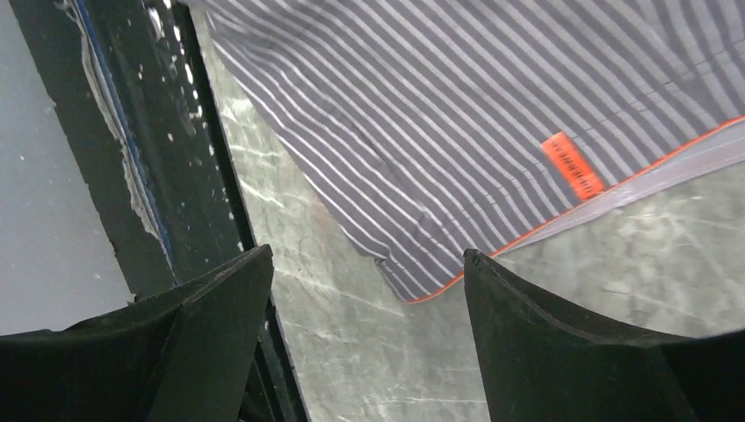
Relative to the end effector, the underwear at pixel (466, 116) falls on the right.
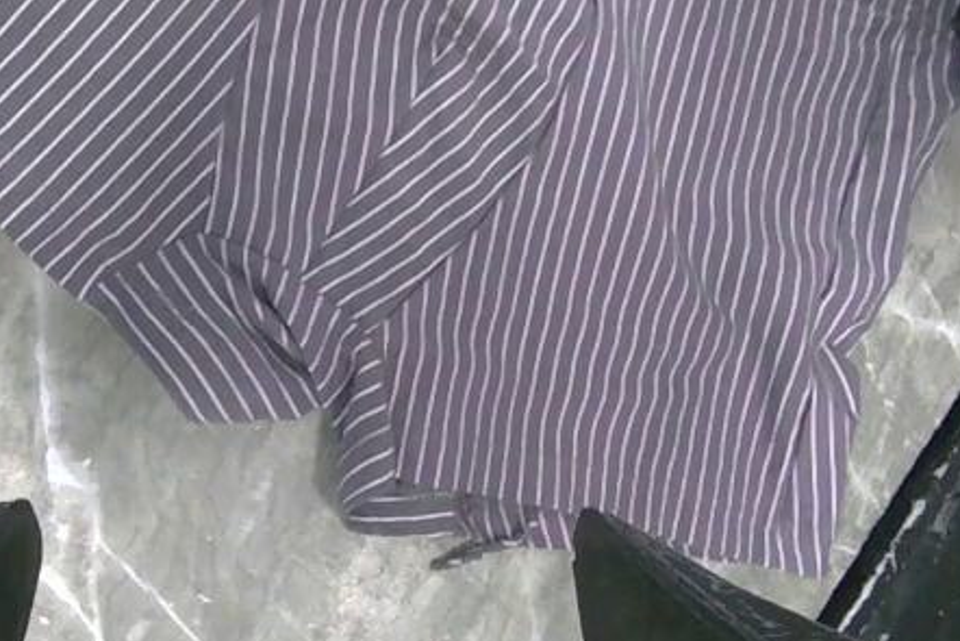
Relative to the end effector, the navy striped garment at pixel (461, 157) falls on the right.
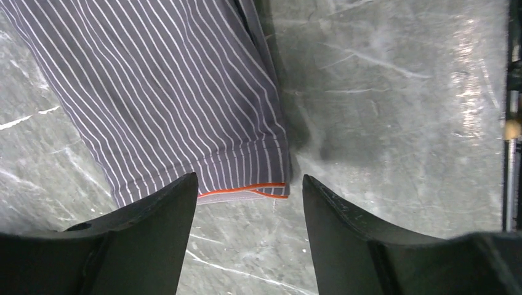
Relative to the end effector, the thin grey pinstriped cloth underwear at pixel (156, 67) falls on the left.
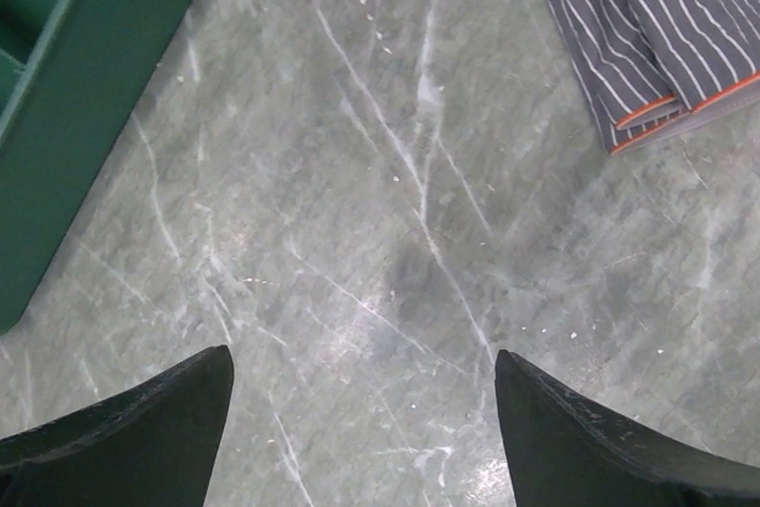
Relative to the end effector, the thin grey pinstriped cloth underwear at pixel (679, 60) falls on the right.
